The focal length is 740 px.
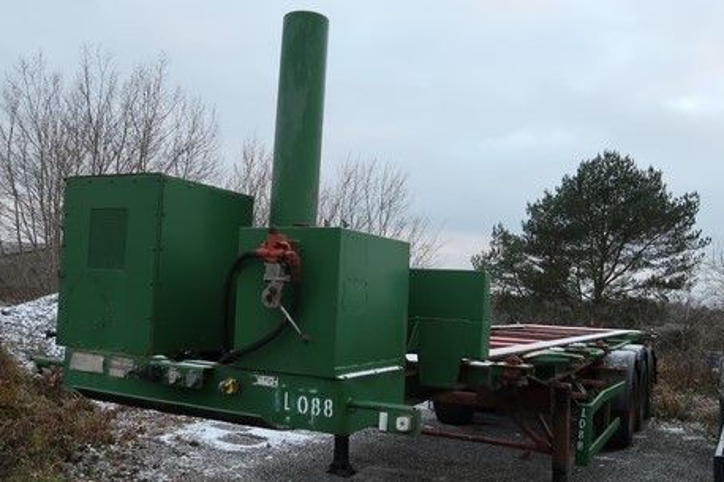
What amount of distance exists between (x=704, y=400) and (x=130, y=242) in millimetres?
11465

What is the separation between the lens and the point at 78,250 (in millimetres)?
4238

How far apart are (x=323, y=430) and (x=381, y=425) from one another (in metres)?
0.29

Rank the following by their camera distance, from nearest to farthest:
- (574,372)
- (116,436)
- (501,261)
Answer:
(574,372) < (116,436) < (501,261)

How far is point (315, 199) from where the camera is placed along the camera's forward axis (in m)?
4.35

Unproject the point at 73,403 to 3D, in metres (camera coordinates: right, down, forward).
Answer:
(-2.97, 1.68, 7.57)

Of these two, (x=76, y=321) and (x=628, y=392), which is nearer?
(x=76, y=321)

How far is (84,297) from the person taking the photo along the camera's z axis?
4241mm

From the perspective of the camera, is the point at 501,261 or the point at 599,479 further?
the point at 501,261

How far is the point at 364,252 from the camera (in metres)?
3.91

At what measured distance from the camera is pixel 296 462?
691 cm

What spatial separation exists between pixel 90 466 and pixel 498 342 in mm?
3852

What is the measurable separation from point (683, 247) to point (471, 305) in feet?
80.2

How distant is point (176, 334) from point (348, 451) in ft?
11.3

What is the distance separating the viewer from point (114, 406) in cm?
848

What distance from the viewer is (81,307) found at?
14.0 feet

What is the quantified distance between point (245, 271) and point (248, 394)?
0.65 m

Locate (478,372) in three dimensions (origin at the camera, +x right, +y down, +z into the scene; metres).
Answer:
(0.76, 0.86, 4.85)

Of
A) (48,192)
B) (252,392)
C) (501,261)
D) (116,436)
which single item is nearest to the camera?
(252,392)

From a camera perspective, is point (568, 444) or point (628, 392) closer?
point (568, 444)

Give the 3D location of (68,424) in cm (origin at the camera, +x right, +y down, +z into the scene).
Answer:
(-276, 172, 689)

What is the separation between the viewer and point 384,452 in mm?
7660

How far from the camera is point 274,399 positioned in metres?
3.76
